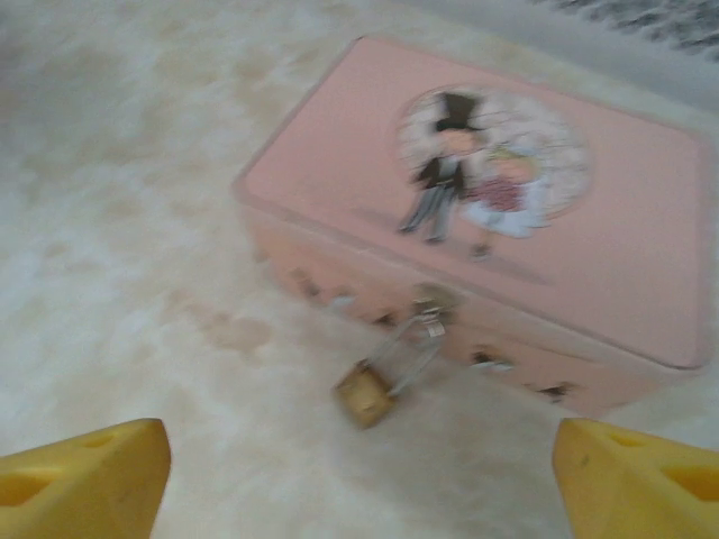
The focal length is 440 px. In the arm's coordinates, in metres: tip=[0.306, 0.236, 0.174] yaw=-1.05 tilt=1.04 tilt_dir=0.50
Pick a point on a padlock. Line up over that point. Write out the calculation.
Padlock: pixel (369, 390)
Where the gripper would land: (348, 517)
Gap right in the picture ≈ 0.011 m
Gap up in the picture ≈ 0.061 m
Picture right, in the arm's axes = (cos(yaw), sin(yaw)) = (cos(-1.05), sin(-1.05)) = (0.498, -0.867)
Picture up, in the arm's axes = (-sin(yaw), cos(yaw)) = (0.867, 0.498)
Move = gap right × picture right + gap up × picture up = 0.011 × (0.498, -0.867) + 0.061 × (0.867, 0.498) = (0.058, 0.021) m
New position = tip + move = (0.306, 0.236) + (0.058, 0.021) = (0.364, 0.257) m
Distance to move = √(0.058² + 0.021²) = 0.062 m
Lined up to begin with (within 0.02 m)? 0.062 ≥ 0.02, so no
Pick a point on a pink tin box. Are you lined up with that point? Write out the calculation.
Pink tin box: pixel (483, 191)
Where the gripper would land: (348, 517)
Gap right in the picture ≈ 0.071 m
Gap up in the picture ≈ 0.150 m
Picture right, in the arm's axes = (cos(yaw), sin(yaw)) = (cos(-1.05), sin(-1.05)) = (0.498, -0.867)
Picture up, in the arm's axes = (-sin(yaw), cos(yaw)) = (0.867, 0.498)
Move = gap right × picture right + gap up × picture up = 0.071 × (0.498, -0.867) + 0.150 × (0.867, 0.498) = (0.165, 0.013) m
New position = tip + move = (0.306, 0.236) + (0.165, 0.013) = (0.471, 0.249) m
Distance to move = √(0.165² + 0.013²) = 0.166 m
Lined up (within 0.02 m)? 0.166 ≥ 0.02, so no
